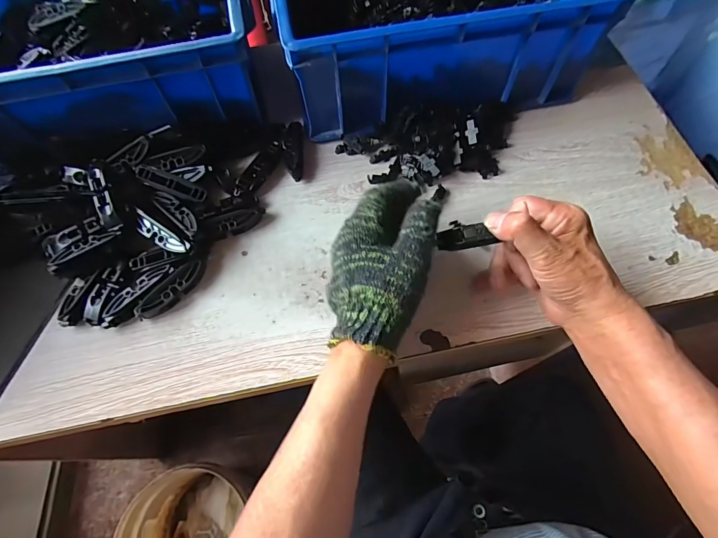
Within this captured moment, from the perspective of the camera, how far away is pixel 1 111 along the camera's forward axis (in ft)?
1.236

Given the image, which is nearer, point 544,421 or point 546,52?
point 546,52

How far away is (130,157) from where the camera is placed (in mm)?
418

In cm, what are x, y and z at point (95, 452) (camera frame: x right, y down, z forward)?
(-52.6, 36.7, 78.0)

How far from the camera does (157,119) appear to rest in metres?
0.420

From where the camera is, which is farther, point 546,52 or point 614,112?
point 614,112

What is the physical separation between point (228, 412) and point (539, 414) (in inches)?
28.31

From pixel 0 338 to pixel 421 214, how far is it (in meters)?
0.510

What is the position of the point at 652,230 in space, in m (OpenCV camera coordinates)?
(0.301, -0.040, 0.402)

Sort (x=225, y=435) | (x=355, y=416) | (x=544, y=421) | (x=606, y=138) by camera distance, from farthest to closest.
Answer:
(x=225, y=435)
(x=544, y=421)
(x=606, y=138)
(x=355, y=416)

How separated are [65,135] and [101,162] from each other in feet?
0.182

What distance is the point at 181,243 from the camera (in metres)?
0.378

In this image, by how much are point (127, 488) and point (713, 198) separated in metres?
1.295

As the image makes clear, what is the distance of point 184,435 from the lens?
38.00 inches

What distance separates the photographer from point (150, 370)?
359 millimetres

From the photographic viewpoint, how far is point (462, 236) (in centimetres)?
33.3

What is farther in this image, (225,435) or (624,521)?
(225,435)

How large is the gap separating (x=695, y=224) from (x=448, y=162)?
26.0 cm

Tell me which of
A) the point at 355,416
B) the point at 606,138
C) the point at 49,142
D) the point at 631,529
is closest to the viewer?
the point at 355,416

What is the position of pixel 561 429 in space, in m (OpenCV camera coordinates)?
(0.366, 0.291, 0.708)

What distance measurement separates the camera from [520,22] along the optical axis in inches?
14.54

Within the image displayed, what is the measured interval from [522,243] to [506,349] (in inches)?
13.63

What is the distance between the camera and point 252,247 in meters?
0.411
